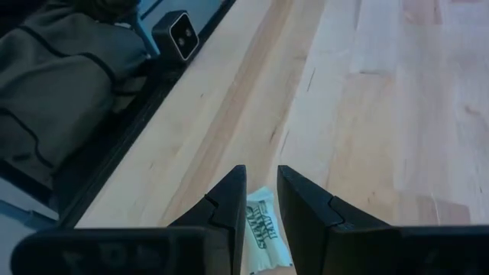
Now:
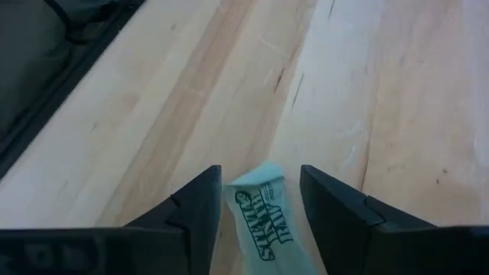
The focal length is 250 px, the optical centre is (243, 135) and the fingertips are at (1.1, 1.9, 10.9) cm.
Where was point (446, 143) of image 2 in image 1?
[376, 175]
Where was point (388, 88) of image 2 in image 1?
[343, 141]
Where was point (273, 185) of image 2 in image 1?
[266, 203]
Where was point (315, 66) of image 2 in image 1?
[297, 125]
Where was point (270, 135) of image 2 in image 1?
[266, 171]
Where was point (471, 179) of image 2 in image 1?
[389, 199]
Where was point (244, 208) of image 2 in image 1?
[249, 217]
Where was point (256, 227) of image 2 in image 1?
[255, 229]
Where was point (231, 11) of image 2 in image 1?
[242, 86]
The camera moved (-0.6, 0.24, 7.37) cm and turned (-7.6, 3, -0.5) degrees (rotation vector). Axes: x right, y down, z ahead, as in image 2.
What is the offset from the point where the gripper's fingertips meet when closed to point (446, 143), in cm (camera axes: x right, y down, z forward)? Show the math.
In image 1: (376, 175)
Lens distortion: small
With the camera's turn undone = (376, 175) rotated by (7.6, -3, 0.5) degrees = (358, 142)
Shift in x = 358 - 446 = -88 px
Pixels from centre = 358 - 243 = 115 px
Depth = (focal length * move right - pixels from centre * move ahead) / shift = (250 * (-0.6) - 115 * 7.37) / (-88) = (-150 - 847.55) / (-88) = -997.55 / (-88) = 11.3 cm
Right of the camera = (x - centre x) * depth / focal length = (446 - 243) * 11.3 / 250 = 9.2 cm
Down from the camera = (y - centre y) * depth / focal length = (143 - 135) * 11.3 / 250 = 0.4 cm
From the fingertips = (right, down, depth) - fingertips = (9.2, 0.4, 11.3) - (1.1, 1.9, 10.9) = (8.1, -1.5, 0.4) cm
Between the fingers? no
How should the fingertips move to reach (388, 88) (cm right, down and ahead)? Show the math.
In image 1: (343, 141)
Lens distortion: small
With the camera's turn undone = (343, 141) rotated by (7.6, -3, 0.5) degrees = (329, 109)
Shift in x = 329 - 388 = -59 px
Pixels from centre = 329 - 243 = 86 px
Depth = (focal length * move right - pixels from centre * move ahead) / shift = (250 * (-0.6) - 86 * 7.37) / (-59) = (-150 - 633.82) / (-59) = -783.82 / (-59) = 13.3 cm
Right of the camera = (x - centre x) * depth / focal length = (388 - 243) * 13.3 / 250 = 7.7 cm
Down from the camera = (y - centre y) * depth / focal length = (88 - 135) * 13.3 / 250 = -2.5 cm
From the fingertips = (right, down, depth) - fingertips = (7.7, -2.5, 13.3) - (1.1, 1.9, 10.9) = (6.6, -4.4, 2.4) cm
Between the fingers? no
